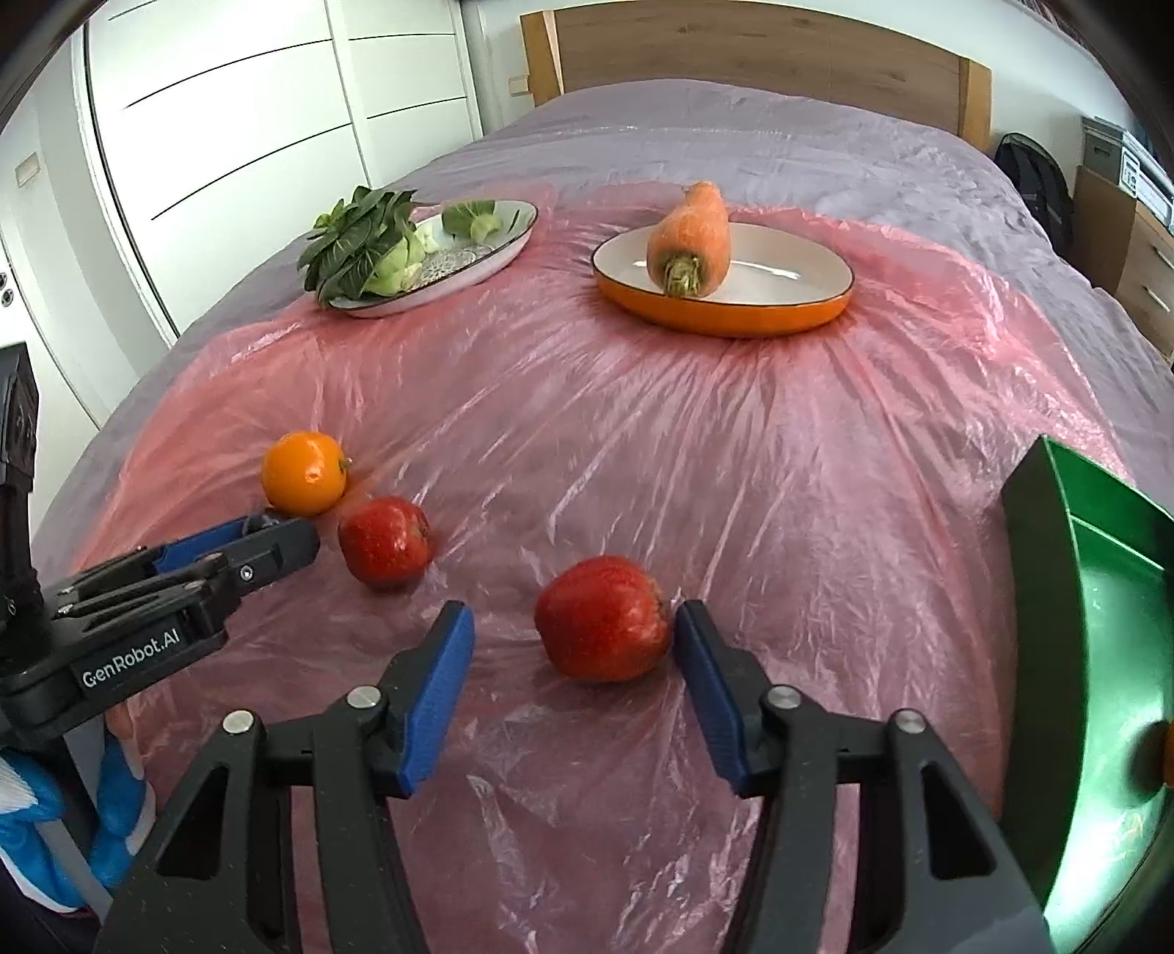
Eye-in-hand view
Planning a pinch grasp: is the red apple @ <602, 617> narrower than the 0.07 m finger gap?
Yep
What's the distance from my viewpoint to the red apple @ <602, 617>? Reply in plain English.
Its depth is about 0.102 m.
If I drew a straight line from the carrot @ <690, 239> to the orange dish @ <723, 312>, how long would it be? Reply in plain English.
Close to 0.050 m.
Tell me the distance from the camera to the carrot @ <690, 239>. Reply in plain English.
I'd say 0.209 m.
